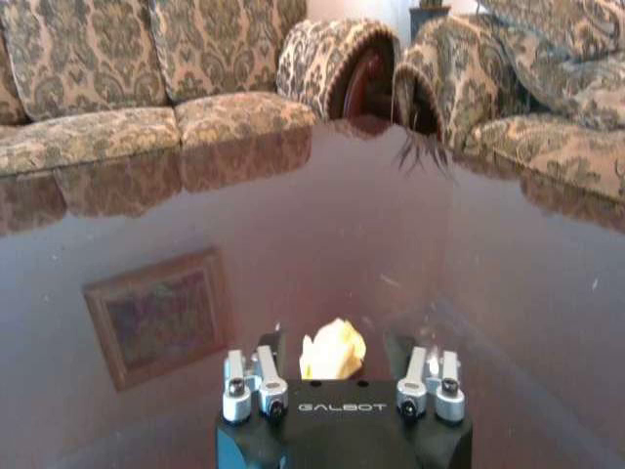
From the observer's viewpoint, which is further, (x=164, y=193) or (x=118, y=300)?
(x=164, y=193)

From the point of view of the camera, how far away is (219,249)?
1.246ft

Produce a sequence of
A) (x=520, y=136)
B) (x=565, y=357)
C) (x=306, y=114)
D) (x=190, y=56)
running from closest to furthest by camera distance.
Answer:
(x=565, y=357), (x=520, y=136), (x=306, y=114), (x=190, y=56)

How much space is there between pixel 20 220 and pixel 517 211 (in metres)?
0.704

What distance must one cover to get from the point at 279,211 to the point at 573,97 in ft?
3.083

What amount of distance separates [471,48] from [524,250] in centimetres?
86.3

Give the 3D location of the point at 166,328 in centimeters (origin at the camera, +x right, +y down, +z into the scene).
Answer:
(-13.1, 5.9, 28.0)

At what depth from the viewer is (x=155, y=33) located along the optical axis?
1.412 m

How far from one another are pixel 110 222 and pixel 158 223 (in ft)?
0.248

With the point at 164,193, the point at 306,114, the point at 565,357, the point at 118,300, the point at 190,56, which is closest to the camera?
the point at 565,357

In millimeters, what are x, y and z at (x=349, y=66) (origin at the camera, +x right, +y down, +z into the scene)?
(126, -473, 1159)

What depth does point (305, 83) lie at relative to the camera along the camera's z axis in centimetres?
131.7

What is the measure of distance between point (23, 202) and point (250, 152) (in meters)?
0.386

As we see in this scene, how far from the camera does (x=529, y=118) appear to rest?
0.929 metres

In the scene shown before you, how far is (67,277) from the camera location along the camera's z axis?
0.350 metres

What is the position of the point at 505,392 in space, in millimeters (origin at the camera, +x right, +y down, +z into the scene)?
(130, 78, 214)

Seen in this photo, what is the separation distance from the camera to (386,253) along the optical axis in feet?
1.157

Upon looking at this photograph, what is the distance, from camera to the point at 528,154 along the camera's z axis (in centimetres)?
83.0

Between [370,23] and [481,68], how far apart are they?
408mm

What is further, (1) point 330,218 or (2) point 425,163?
(2) point 425,163

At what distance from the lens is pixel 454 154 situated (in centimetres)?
59.0

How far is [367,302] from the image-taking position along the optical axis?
293mm
